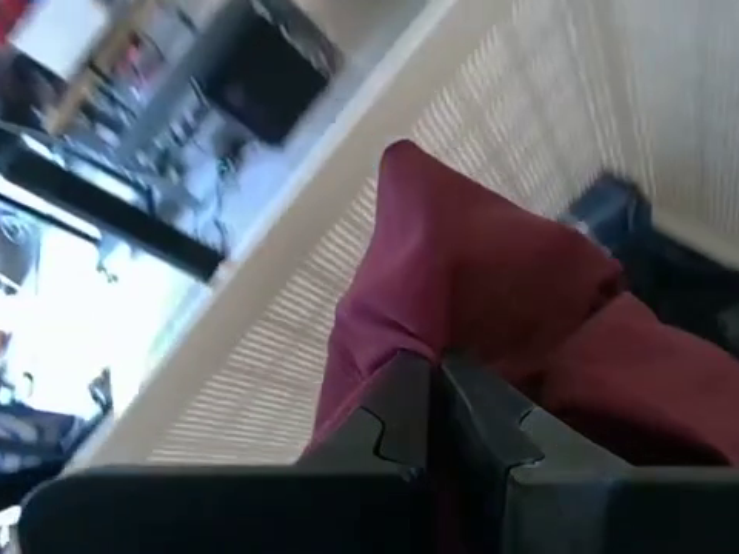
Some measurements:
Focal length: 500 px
Pixel column 284, row 119 is how far from pixel column 370, row 202 in feet?
The distance separating pixel column 370, row 202 and pixel column 284, row 119 is roughly 8.1 feet.
Estimate depth: pixel column 123, row 450. Give it in feet.
The camera sees pixel column 123, row 450 at a depth of 0.6 feet.
From this vantage point, how far off is pixel column 370, row 202 in feet?
The distance between the lens and pixel column 370, row 202 is 0.7 feet.
Which is further off, pixel column 214, row 90 or pixel column 484, row 374?
Comparing pixel column 214, row 90 with pixel column 484, row 374, the object at greater depth is pixel column 214, row 90.
what's the real distance pixel column 484, row 374 to pixel column 214, row 90
Give it in feet.
The distance from pixel column 484, row 374 to pixel column 214, row 90 is 8.4 feet.
What's the depth of pixel column 48, row 119 in this frame in feet?
The camera sees pixel column 48, row 119 at a depth of 7.4 feet.
Compute the depth of pixel column 2, row 28 in camera coordinates. Give it in feet.
From where the picture was taken, pixel column 2, row 28 is about 7.2 feet away.
Range to pixel column 284, row 119 in feet?
The distance from the camera to pixel column 284, row 119 is 8.3 feet.
